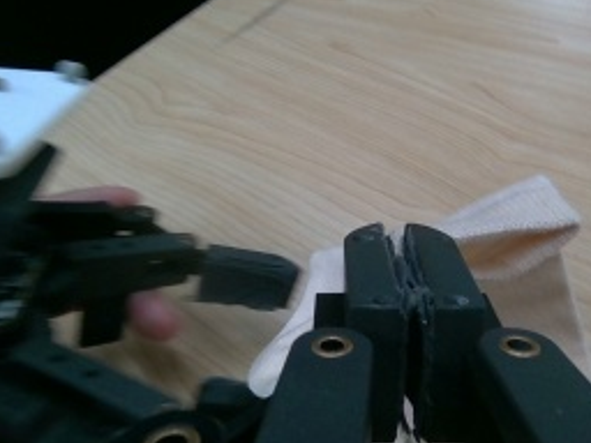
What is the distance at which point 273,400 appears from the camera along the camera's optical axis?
2.41 inches

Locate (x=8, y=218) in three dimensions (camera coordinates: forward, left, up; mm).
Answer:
(137, 73, 1)

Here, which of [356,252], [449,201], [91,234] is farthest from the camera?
[449,201]

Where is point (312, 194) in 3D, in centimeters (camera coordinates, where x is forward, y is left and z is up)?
(27.7, -1.0, 1.4)

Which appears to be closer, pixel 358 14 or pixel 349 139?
pixel 349 139

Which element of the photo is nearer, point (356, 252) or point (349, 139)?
point (356, 252)

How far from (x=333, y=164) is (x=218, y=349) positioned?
0.121m

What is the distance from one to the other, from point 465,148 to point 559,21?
0.124 m

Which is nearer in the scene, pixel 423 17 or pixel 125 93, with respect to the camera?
pixel 423 17

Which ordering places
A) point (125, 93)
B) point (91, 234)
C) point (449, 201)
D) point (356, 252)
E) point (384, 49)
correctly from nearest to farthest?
1. point (356, 252)
2. point (91, 234)
3. point (449, 201)
4. point (384, 49)
5. point (125, 93)

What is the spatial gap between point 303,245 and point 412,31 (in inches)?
7.41

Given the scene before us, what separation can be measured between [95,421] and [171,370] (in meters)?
0.132

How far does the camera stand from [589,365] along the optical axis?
17.2cm

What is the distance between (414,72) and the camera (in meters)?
0.317

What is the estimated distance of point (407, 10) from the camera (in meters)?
0.366

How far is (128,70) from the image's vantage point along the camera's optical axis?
430 millimetres

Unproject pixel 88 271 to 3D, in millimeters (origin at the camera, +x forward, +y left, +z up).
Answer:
(175, 68, -17)

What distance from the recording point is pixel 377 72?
329mm

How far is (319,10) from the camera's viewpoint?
0.404 metres

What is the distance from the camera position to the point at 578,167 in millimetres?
231

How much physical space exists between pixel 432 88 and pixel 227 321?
0.184 metres

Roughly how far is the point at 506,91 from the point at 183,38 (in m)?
0.277

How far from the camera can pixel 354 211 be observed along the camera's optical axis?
260 mm
